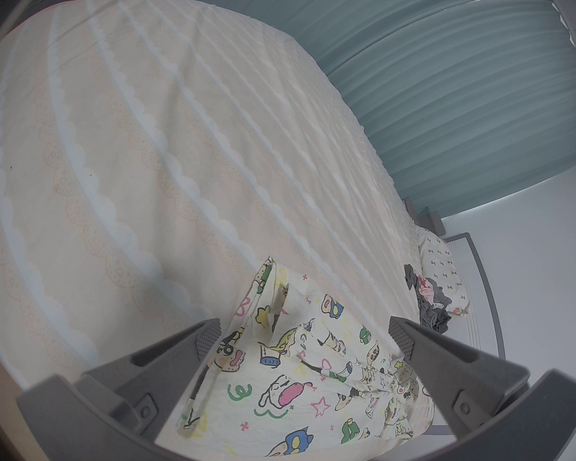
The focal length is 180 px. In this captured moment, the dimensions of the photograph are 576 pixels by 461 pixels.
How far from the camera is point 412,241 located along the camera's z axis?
37.22 inches

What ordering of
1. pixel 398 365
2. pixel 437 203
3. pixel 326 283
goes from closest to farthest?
pixel 326 283 < pixel 398 365 < pixel 437 203

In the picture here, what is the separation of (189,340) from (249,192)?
0.174 metres

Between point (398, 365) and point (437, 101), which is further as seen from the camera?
point (437, 101)

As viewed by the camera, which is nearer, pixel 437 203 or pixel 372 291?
pixel 372 291

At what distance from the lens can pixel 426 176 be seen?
127.0cm

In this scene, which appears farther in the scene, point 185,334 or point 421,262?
point 421,262

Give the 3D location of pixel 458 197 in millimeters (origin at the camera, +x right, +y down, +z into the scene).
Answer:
(1608, -327, 1248)

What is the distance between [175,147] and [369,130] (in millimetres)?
1474

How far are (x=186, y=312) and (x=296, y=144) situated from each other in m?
0.322

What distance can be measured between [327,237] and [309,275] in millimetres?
87

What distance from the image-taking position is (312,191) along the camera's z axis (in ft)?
1.017

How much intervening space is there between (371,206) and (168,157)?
0.549 meters

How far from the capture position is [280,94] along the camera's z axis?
35.4 centimetres

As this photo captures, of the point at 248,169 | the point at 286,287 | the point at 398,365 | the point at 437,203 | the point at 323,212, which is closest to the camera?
the point at 286,287

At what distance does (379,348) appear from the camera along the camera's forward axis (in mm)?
300

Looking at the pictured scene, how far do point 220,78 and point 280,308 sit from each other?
13.73 inches

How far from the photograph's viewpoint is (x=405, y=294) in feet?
1.821

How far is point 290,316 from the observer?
0.150m

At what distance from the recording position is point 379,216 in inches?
22.54

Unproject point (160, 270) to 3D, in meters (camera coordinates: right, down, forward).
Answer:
(-0.099, 0.030, 0.121)

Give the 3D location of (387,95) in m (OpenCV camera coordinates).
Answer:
(0.698, -0.986, 0.986)

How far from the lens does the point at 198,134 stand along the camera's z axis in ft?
0.598
